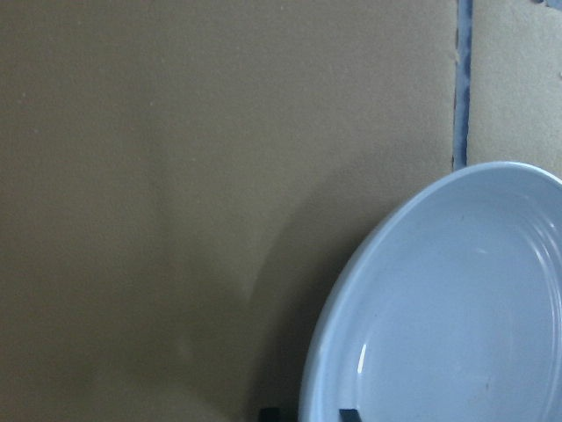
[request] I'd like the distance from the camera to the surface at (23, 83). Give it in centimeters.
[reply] The camera is 12.1 cm from the surface at (23, 83).
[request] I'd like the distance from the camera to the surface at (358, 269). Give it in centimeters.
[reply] The camera is 16.4 cm from the surface at (358, 269).
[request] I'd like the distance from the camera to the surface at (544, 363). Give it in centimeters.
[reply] The camera is 22.4 cm from the surface at (544, 363).
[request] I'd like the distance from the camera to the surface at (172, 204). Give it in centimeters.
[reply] The camera is 14.2 cm from the surface at (172, 204).
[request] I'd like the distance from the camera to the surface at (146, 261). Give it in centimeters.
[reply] The camera is 13.9 cm from the surface at (146, 261).
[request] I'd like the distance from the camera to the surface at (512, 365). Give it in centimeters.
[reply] The camera is 21.4 cm from the surface at (512, 365).
